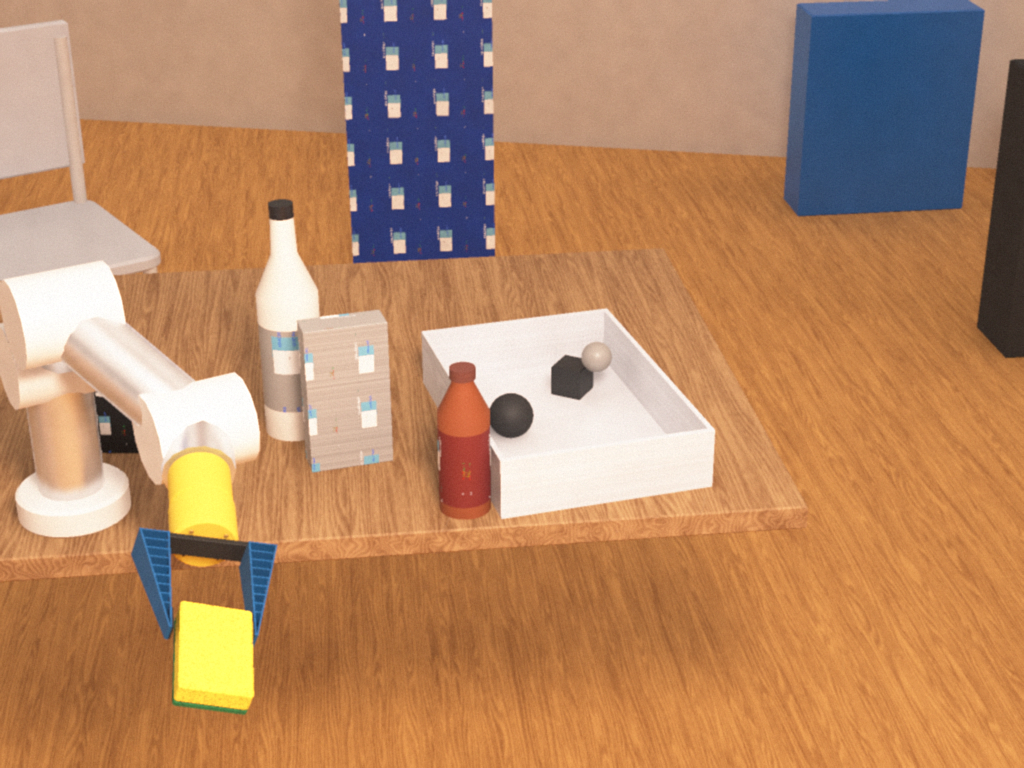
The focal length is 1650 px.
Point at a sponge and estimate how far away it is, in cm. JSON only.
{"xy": [213, 658], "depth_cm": 148.3}
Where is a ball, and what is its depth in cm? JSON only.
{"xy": [596, 356], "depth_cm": 213.4}
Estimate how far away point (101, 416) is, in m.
2.026
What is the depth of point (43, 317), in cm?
169.6
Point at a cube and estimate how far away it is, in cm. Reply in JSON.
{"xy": [570, 378], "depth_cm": 215.7}
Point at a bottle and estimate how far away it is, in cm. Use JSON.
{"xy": [464, 447], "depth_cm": 185.5}
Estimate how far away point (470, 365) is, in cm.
184.9
